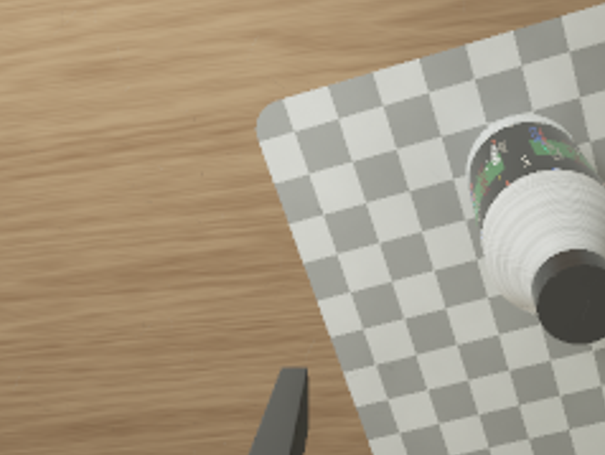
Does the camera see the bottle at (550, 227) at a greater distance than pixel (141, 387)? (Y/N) N
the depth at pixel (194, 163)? 42 cm from the camera.
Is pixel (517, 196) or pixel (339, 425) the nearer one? Pixel (517, 196) is closest.
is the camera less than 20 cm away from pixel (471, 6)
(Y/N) N
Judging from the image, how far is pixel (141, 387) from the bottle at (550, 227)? Looks like 28 cm.
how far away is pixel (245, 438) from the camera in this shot The camera is 49 cm from pixel (245, 438).
